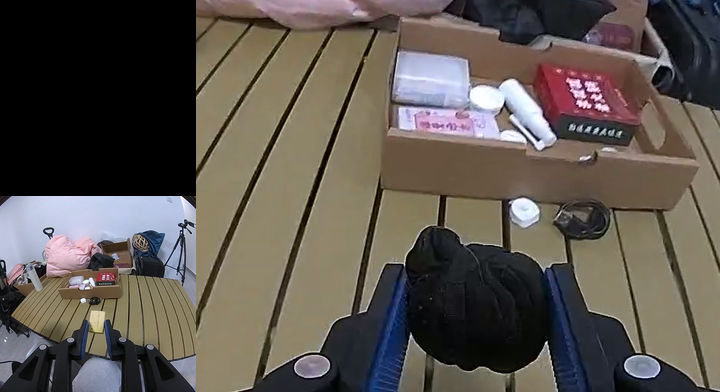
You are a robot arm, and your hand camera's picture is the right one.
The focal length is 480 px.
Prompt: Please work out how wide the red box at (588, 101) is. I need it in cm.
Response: ~12.2 centimeters

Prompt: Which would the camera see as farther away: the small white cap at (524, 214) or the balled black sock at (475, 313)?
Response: the small white cap

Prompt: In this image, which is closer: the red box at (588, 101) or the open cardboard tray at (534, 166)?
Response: the open cardboard tray

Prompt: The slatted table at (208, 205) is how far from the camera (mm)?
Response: ~366 millimeters

